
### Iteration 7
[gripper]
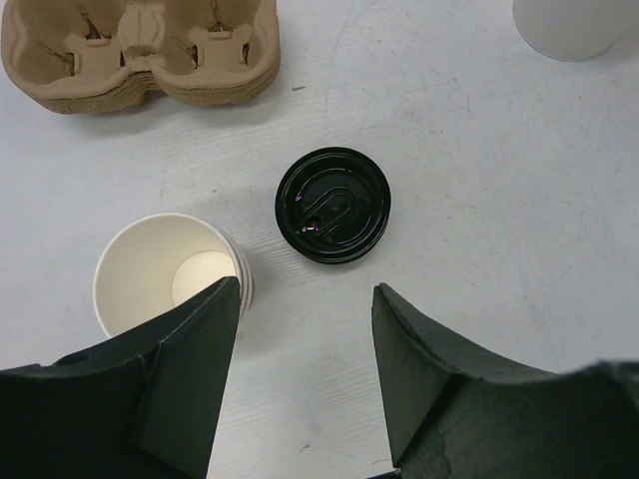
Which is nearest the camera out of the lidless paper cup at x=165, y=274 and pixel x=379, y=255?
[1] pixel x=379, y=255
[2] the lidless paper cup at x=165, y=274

2

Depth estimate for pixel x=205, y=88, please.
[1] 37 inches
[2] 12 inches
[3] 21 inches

2

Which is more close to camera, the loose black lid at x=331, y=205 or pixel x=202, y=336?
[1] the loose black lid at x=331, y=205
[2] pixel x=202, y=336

2

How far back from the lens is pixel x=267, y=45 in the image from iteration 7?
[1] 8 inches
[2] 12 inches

2

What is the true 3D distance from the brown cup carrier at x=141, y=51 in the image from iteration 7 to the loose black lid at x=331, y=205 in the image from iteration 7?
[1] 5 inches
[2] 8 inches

2


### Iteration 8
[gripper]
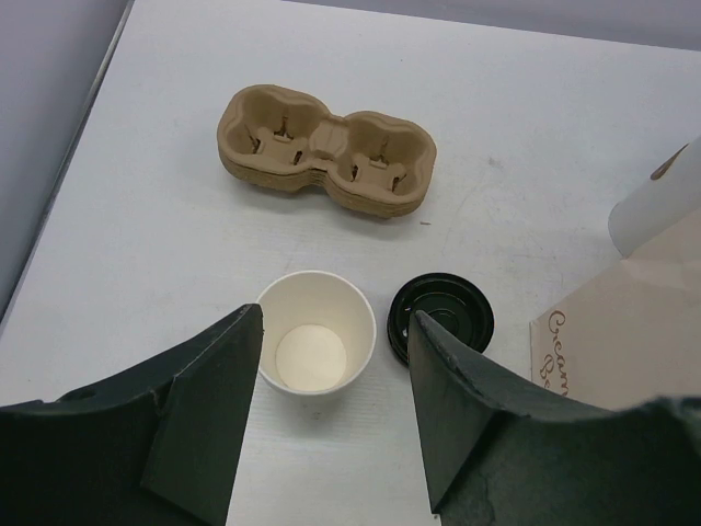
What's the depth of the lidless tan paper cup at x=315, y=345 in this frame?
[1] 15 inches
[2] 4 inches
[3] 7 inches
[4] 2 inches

1


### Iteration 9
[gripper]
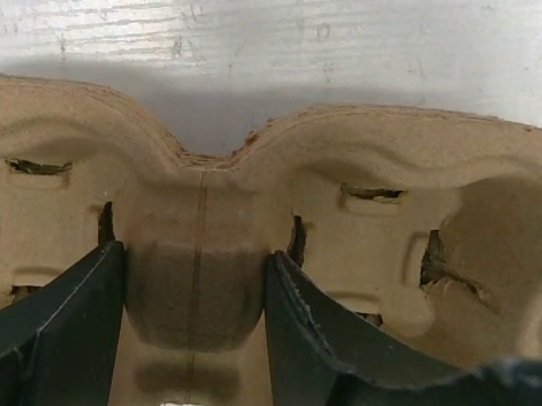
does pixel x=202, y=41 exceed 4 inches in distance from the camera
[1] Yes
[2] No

1

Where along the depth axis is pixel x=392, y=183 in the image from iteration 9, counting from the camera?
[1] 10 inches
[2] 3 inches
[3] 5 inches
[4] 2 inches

3

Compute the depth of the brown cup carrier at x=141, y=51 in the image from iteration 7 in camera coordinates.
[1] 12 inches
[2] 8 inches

1

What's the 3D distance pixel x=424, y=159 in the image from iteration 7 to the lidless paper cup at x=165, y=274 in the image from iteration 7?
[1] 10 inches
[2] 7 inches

1

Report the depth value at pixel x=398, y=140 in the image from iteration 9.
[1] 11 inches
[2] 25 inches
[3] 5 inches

3

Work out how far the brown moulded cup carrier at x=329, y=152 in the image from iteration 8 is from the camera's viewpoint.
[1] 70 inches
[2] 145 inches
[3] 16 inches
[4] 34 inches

3

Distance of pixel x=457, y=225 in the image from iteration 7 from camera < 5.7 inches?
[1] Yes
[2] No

2

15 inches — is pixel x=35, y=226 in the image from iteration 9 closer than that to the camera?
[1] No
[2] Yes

2

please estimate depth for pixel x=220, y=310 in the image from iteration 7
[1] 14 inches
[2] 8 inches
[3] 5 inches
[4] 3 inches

3

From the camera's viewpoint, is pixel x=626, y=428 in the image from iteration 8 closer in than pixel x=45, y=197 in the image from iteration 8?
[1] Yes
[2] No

1

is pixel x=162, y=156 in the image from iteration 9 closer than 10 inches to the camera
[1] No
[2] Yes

2

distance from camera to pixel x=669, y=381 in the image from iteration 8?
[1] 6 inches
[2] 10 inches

2

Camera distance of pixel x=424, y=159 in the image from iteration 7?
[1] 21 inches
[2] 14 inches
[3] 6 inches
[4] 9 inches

2

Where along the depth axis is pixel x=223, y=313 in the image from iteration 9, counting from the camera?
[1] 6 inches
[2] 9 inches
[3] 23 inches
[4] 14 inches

1

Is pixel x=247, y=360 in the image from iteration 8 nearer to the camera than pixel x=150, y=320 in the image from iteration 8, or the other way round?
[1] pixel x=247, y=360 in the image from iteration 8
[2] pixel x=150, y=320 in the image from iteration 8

1

